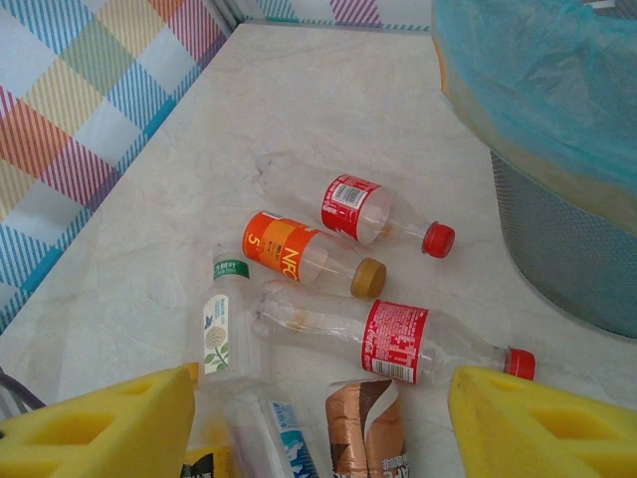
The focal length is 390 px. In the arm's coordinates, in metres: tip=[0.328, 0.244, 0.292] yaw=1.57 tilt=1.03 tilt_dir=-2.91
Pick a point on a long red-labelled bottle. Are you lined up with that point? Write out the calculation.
Long red-labelled bottle: at (398, 341)
Where the gripper would land, going straight down: (441, 443)
Gap right in the picture ≈ -0.015 m
Gap up in the picture ≈ 0.071 m
Picture right, in the arm's axes = (cos(yaw), sin(yaw)) = (cos(1.57), sin(1.57)) = (0.001, 1.000)
Picture up, in the arm's axes = (-sin(yaw), cos(yaw)) = (-1.000, 0.001)
Move = gap right * picture right + gap up * picture up = -0.015 * (0.001, 1.000) + 0.071 * (-1.000, 0.001) = (-0.071, -0.015) m
New position = tip + move = (0.328, 0.244) + (-0.071, -0.015) = (0.257, 0.229) m
Length of the move = sqrt((-0.071)^2 + (-0.015)^2) = 0.073 m
Lined up (within 0.02 m)? 0.073 >= 0.02, so no
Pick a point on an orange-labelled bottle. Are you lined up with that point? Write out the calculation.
Orange-labelled bottle: at (299, 249)
Where the gripper would land, going straight down: (441, 443)
Gap right in the picture ≈ -0.101 m
Gap up in the picture ≈ 0.170 m
Picture right, in the arm's axes = (cos(yaw), sin(yaw)) = (cos(1.57), sin(1.57)) = (0.001, 1.000)
Picture up, in the arm's axes = (-sin(yaw), cos(yaw)) = (-1.000, 0.001)
Move = gap right * picture right + gap up * picture up = -0.101 * (0.001, 1.000) + 0.170 * (-1.000, 0.001) = (-0.170, -0.101) m
New position = tip + move = (0.328, 0.244) + (-0.170, -0.101) = (0.158, 0.143) m
Length of the move = sqrt((-0.170)^2 + (-0.101)^2) = 0.198 m
Lined up (within 0.02 m)? 0.198 >= 0.02, so no
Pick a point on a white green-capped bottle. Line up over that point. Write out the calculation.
White green-capped bottle: at (221, 324)
Where the gripper would land, going straight down: (441, 443)
Gap right in the picture ≈ -0.185 m
Gap up in the picture ≈ 0.106 m
Picture right, in the arm's axes = (cos(yaw), sin(yaw)) = (cos(1.57), sin(1.57)) = (0.001, 1.000)
Picture up, in the arm's axes = (-sin(yaw), cos(yaw)) = (-1.000, 0.001)
Move = gap right * picture right + gap up * picture up = -0.185 * (0.001, 1.000) + 0.106 * (-1.000, 0.001) = (-0.106, -0.185) m
New position = tip + move = (0.328, 0.244) + (-0.106, -0.185) = (0.222, 0.059) m
Length of the move = sqrt((-0.106)^2 + (-0.185)^2) = 0.213 m
Lined up before the move (within 0.02 m)? 0.213 >= 0.02, so no
